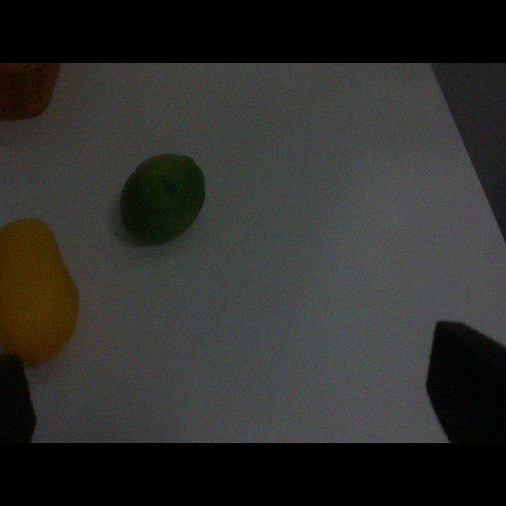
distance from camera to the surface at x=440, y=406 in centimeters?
~7.0cm

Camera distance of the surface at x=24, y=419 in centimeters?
~7.5cm

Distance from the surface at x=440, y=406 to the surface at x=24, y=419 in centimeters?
~7.7cm

